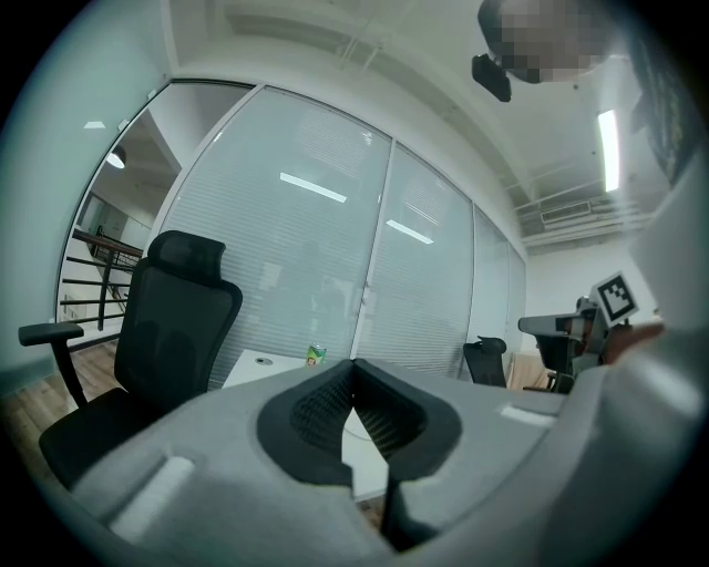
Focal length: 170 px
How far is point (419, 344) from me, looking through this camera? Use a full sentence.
Point (419, 344) lies at roughly 1035 mm from the camera.
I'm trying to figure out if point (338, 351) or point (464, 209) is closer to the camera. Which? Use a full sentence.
Of point (338, 351) and point (464, 209), the shallower in depth is point (338, 351).
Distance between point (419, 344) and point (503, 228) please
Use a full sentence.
The estimated distance from point (503, 228) to point (419, 344) is 2272 mm.
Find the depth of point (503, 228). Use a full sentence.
Looking through the camera, point (503, 228) is about 1894 mm away.
